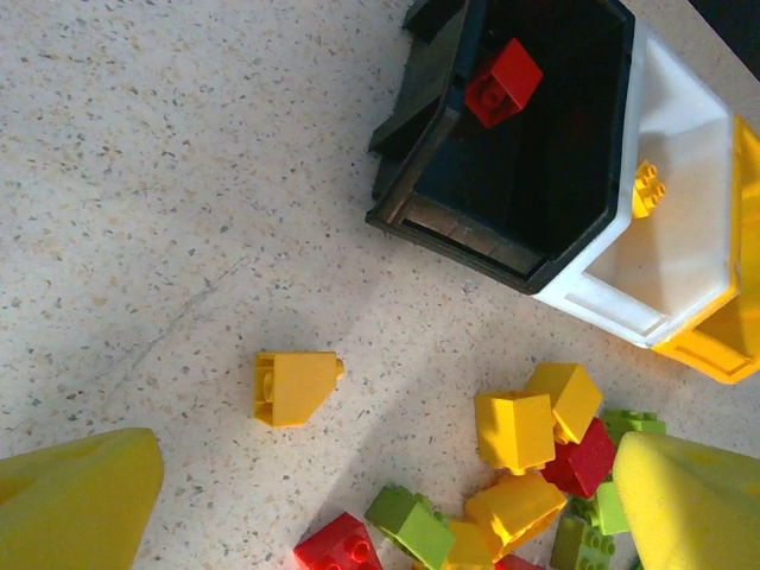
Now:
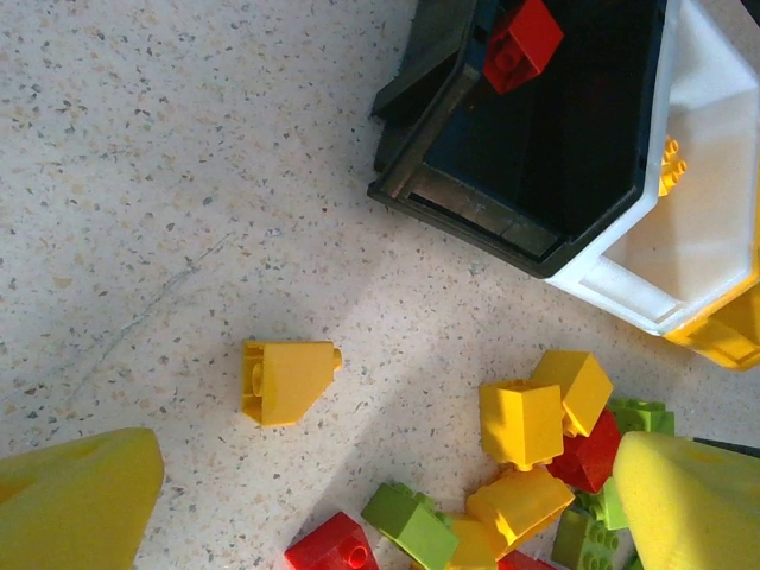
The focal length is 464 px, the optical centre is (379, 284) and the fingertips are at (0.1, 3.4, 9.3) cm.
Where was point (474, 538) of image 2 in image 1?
[471, 538]
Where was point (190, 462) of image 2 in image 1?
[208, 463]
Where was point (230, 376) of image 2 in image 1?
[244, 385]
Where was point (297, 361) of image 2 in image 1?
[303, 369]
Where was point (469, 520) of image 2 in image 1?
[466, 522]
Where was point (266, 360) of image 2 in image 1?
[276, 368]
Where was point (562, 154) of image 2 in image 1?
[545, 181]
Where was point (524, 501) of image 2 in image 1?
[518, 503]
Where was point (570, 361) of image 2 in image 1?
[560, 372]
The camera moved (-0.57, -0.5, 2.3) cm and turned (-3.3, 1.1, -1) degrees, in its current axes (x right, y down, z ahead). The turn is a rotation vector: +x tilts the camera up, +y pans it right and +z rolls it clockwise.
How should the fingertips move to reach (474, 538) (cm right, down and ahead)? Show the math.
Match in image 1: (471, 538)
Lens distortion: small
Corrected for the turn = (471, 538) rotated by (3.3, -1.1, 1) degrees = (455, 505)
Parallax in y = 505 − 538 = -33 px
Pixels from centre = 505 − 284 = 221 px
Depth = (focal length × move down − pixels from centre × move ahead) ÷ parallax = (464 × (-0.5) − 221 × 2.3) ÷ (-33) = (-232 − 508.3) ÷ (-33) = -740.3 ÷ (-33) = 22.4 cm
Right of the camera = (x − centre x) × depth ÷ focal length = (474 − 379) × 22.4 ÷ 464 = 4.6 cm
Down from the camera = (y − centre y) × depth ÷ focal length = (538 − 284) × 22.4 ÷ 464 = 12.3 cm
From the fingertips = (right, down, depth) − fingertips = (4.6, 12.3, 22.4) − (0.1, 3.4, 9.3) = (4.5, 8.9, 13.1) cm
Between the fingers? no
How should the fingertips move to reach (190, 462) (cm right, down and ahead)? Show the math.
Match in image 1: (208, 463)
Lens distortion: small
Corrected for the turn = (208, 463) rotated by (3.3, -1.1, 1) degrees = (199, 431)
Parallax in y = 431 − 462 = -31 px
Pixels from centre = 431 − 284 = 147 px
Depth = (focal length × move down − pixels from centre × move ahead) ÷ parallax = (464 × (-0.5) − 147 × 2.3) ÷ (-31) = (-232 − 338.1) ÷ (-31) = -570.1 ÷ (-31) = 18.4 cm
Right of the camera = (x − centre x) × depth ÷ focal length = (190 − 379) × 18.4 ÷ 464 = -7.5 cm
Down from the camera = (y − centre y) × depth ÷ focal length = (462 − 284) × 18.4 ÷ 464 = 7.1 cm
From the fingertips = (right, down, depth) − fingertips = (-7.5, 7.1, 18.4) − (0.1, 3.4, 9.3) = (-7.6, 3.7, 9.1) cm
Between the fingers? no
